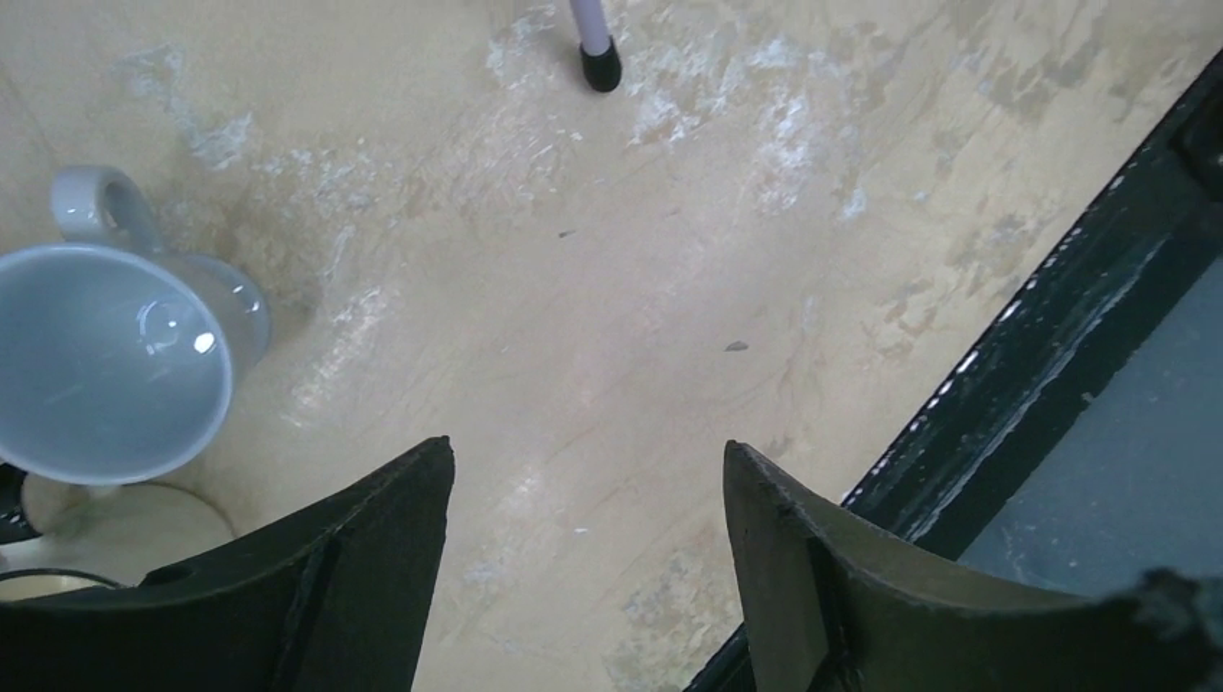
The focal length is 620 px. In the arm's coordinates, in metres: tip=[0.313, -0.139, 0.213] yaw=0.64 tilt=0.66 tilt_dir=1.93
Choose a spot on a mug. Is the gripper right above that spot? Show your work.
Mug: pixel (133, 317)
Going straight down, the gripper lands at: (525, 320)
Gap right in the image ≈ -0.169 m
Gap up in the image ≈ 0.014 m
Image right, in the arm's axes = (cos(yaw), sin(yaw)) = (cos(0.64), sin(0.64)) = (0.802, 0.597)
Image up, in the arm's axes = (-sin(yaw), cos(yaw)) = (-0.597, 0.802)
Move = gap right × image right + gap up × image up = -0.169 × (0.802, 0.597) + 0.014 × (-0.597, 0.802) = (-0.144, -0.090) m
Target = tip + move = (0.313, -0.139) + (-0.144, -0.090) = (0.169, -0.229) m
Distance to move = √((-0.144)² + (-0.090)²) = 0.170 m
Lined up (within 0.02 m)? 0.170 ≥ 0.02, so no
